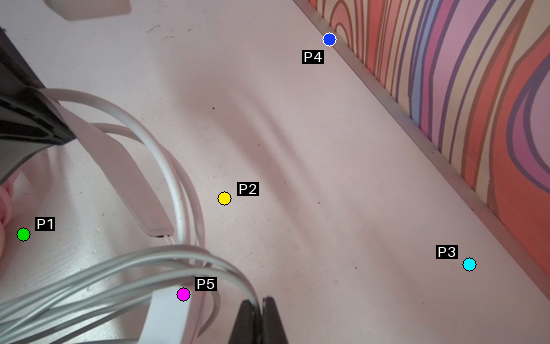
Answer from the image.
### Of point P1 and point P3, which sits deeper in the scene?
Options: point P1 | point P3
point P3

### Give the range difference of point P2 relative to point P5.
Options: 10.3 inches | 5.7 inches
5.7 inches

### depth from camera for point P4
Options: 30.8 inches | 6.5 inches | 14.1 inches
14.1 inches

